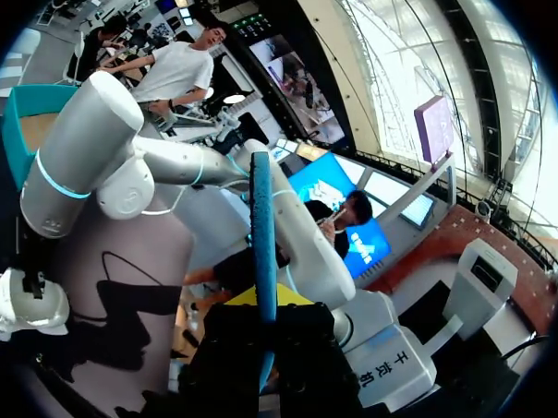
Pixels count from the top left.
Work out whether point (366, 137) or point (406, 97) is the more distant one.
point (366, 137)
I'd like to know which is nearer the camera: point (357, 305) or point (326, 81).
point (357, 305)
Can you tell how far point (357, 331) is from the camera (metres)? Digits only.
0.42
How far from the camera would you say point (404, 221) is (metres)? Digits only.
2.48
